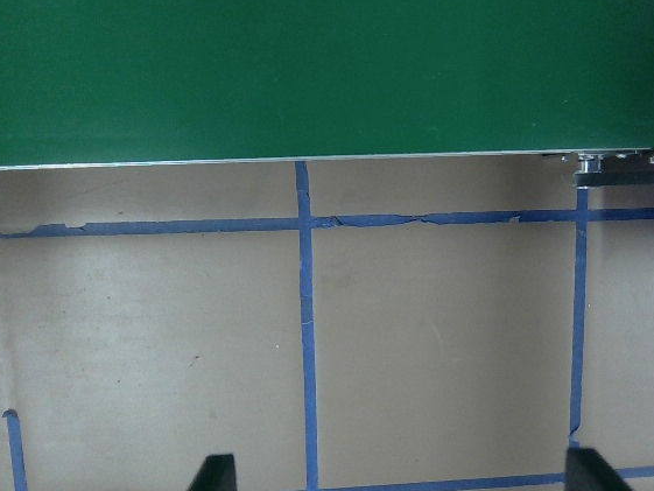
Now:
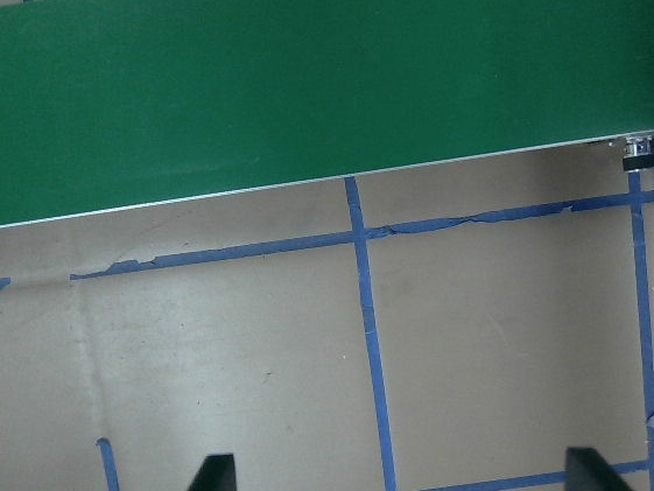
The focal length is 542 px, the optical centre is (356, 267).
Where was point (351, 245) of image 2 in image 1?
[295, 232]
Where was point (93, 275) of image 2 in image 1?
[16, 236]
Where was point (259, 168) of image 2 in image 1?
[203, 140]
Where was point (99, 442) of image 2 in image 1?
[6, 414]
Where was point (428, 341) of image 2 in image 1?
[364, 337]
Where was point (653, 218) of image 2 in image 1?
[596, 237]
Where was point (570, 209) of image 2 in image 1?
[518, 219]
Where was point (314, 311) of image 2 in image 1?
[250, 297]
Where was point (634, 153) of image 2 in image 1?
[585, 170]
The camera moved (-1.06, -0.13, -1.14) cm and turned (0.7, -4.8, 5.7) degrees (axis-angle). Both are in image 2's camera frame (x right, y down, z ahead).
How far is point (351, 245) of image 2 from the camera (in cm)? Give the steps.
Same point in image 1: (295, 232)
Lens distortion: small
Corrected for the turn = (295, 232) rotated by (-0.7, 4.8, -5.7) degrees = (338, 243)
Shift in x = 338 - 351 = -13 px
Pixels from centre = 338 - 356 = -18 px
Depth = (focal length × move right - pixels from centre × move ahead) / shift = (542 × (-1.06) - (-18) × (-1.14)) / (-13) = (-574.52 - 20.52) / (-13) = -595.04 / (-13) = 45.8 cm
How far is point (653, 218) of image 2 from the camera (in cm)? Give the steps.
Same point in image 1: (596, 237)
Lens distortion: small
Corrected for the turn = (596, 237) rotated by (-0.7, 4.8, -5.7) degrees = (648, 216)
Shift in x = 648 - 653 = -5 px, too small to triangulate
Estimated depth ≈ 46.2 cm
